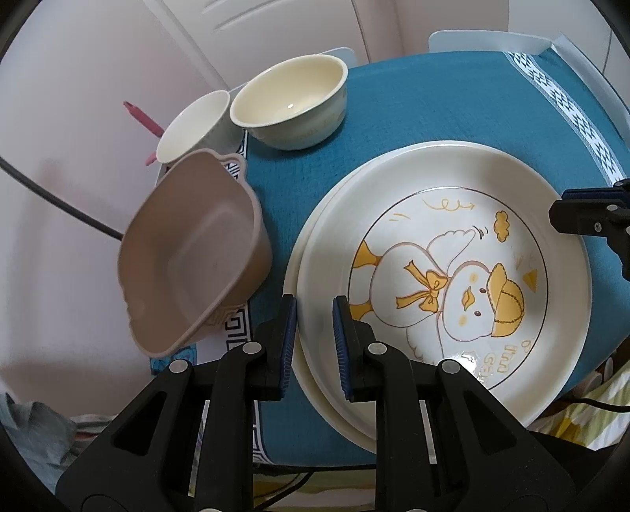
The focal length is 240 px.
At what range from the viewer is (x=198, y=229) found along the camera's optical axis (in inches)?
9.66

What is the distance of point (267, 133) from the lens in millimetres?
198

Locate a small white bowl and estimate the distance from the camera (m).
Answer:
(193, 126), 0.265 m

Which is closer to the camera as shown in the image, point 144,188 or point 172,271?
point 172,271

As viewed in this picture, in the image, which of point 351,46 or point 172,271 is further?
point 351,46

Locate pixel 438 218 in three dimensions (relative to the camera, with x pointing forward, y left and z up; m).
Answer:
(0.148, -0.085, 0.021)

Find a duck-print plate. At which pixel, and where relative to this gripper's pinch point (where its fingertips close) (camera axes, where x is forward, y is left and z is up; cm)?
(453, 276), offset (1.2, -9.4, 1.7)

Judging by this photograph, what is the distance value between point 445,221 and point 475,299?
0.057 meters

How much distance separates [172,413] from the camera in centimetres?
4.6

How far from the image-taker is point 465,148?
0.123 metres

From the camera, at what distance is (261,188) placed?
0.824 ft

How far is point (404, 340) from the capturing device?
14.0cm

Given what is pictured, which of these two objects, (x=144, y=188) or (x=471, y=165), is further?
(x=144, y=188)

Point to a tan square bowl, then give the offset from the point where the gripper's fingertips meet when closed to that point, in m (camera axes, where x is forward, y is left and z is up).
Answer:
[193,256], offset (0.110, 0.131, 0.028)

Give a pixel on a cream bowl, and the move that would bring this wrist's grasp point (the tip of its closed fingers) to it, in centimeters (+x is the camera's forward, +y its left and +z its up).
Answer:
(289, 101), offset (10.5, 2.7, 20.3)

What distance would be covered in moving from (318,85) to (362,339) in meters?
0.247

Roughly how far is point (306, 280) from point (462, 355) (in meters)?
0.113

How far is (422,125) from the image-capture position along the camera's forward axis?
21.3cm

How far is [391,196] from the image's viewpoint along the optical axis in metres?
0.150

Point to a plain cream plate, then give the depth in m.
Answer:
(315, 386), 0.110 m

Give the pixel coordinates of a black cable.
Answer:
[54, 199]

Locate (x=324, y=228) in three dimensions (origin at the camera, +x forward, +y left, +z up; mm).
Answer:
(132, -6, 12)

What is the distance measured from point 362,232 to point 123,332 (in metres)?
0.622
